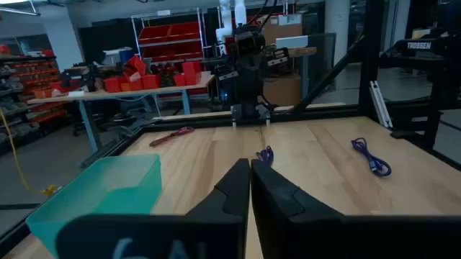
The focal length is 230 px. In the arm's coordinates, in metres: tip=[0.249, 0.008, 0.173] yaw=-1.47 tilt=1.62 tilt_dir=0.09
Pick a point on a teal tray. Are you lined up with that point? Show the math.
Teal tray: pixel (116, 188)
Going straight down, the gripper lands: below the picture
Offset right in the picture ≈ -0.250 m
Offset up in the picture ≈ 0.298 m
Picture right, in the arm's axes = (cos(yaw), sin(yaw)) = (cos(-1.47), sin(-1.47)) = (0.101, -0.995)
Picture up, in the arm's axes = (-sin(yaw), cos(yaw)) = (0.995, 0.101)
Move = offset right × picture right + offset up × picture up = -0.250 × (0.101, -0.995) + 0.298 × (0.995, 0.101) = (0.271, 0.279) m
Goal = tip + move = (0.249, 0.008) + (0.271, 0.279) = (0.520, 0.287) m
Distance to move = √(0.271² + 0.279²) = 0.389 m
Lined up (within 0.02 m)? 0.389 ≥ 0.02, so no
